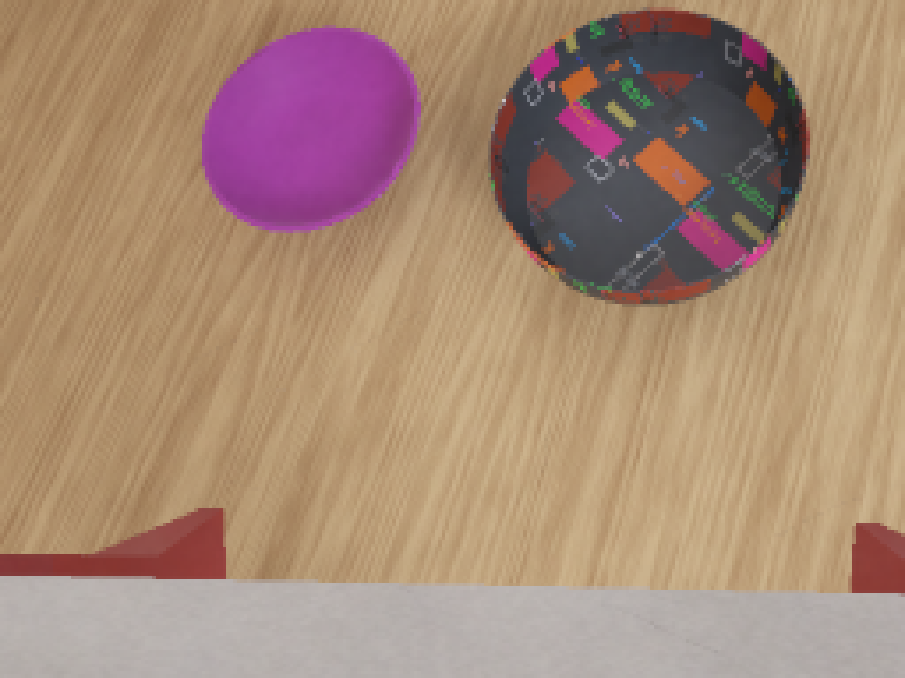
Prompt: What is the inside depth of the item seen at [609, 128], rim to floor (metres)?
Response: 0.037

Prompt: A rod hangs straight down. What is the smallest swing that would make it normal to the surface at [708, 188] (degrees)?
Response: 0

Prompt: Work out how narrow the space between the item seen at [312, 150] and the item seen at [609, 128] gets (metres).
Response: 0.041

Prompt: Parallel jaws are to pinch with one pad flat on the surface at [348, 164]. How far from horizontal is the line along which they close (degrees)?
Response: 89

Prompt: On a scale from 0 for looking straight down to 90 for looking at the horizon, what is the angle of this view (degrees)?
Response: 23

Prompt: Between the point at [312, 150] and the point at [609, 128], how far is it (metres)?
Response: 0.152

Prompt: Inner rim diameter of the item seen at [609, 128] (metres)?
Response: 0.136

